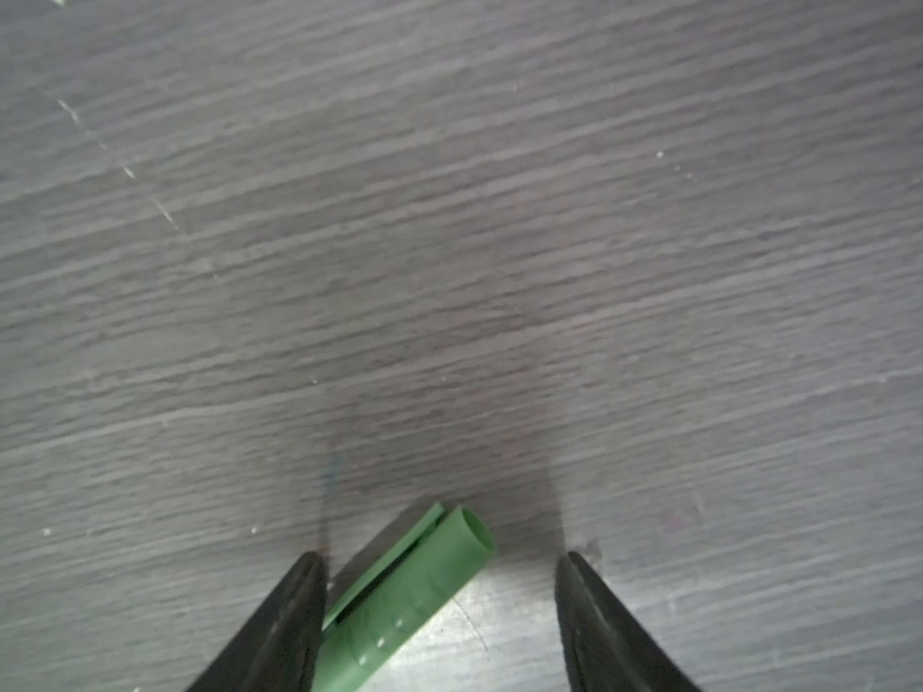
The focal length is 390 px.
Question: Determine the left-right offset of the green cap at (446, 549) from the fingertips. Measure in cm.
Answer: right 0.2cm

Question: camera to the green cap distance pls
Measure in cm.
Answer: ~9.0cm

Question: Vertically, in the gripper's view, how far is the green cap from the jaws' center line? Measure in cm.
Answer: up 0.8cm

